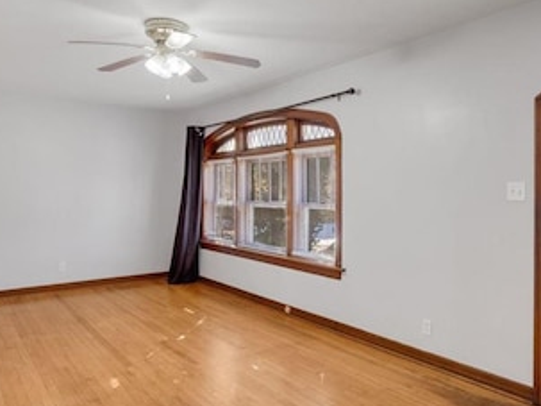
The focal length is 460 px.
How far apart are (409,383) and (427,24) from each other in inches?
101

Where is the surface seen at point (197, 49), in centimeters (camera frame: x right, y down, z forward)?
(-59, -127, 392)

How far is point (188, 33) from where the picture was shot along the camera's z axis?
11.1ft

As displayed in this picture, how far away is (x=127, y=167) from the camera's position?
701 cm

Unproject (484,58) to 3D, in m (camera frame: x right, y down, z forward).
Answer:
(1.49, -1.01, 3.08)

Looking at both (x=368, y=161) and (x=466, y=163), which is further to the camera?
(x=368, y=161)

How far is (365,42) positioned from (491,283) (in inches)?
82.6

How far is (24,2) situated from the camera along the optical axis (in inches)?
121

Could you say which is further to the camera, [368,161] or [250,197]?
[250,197]

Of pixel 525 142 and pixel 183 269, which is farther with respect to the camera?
pixel 183 269

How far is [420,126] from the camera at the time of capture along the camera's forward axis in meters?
3.58

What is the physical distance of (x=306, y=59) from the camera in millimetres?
4259

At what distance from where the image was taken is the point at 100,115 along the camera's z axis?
22.2ft

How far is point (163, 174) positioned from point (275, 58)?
11.9ft

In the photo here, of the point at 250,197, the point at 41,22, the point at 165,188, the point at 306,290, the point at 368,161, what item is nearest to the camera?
the point at 41,22

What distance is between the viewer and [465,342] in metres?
3.23

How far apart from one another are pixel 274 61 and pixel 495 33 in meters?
1.98

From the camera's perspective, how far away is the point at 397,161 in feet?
12.5

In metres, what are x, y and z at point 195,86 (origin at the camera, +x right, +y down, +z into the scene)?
(-0.83, -1.34, 5.44)

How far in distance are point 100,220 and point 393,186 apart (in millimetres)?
4563

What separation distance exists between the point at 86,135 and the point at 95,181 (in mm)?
648

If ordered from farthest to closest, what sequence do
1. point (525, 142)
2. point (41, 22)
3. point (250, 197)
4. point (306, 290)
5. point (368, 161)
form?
1. point (250, 197)
2. point (306, 290)
3. point (368, 161)
4. point (41, 22)
5. point (525, 142)

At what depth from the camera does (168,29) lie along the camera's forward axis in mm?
3254
